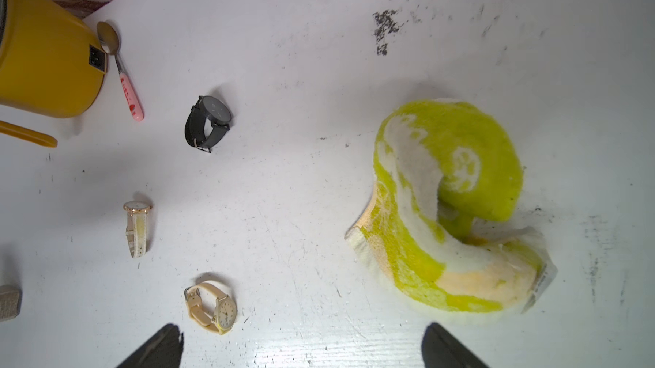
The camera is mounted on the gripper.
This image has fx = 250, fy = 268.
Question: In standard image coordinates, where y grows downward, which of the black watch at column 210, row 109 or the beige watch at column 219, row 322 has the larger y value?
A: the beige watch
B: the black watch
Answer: A

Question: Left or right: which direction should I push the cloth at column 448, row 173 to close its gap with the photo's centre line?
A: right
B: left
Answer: B

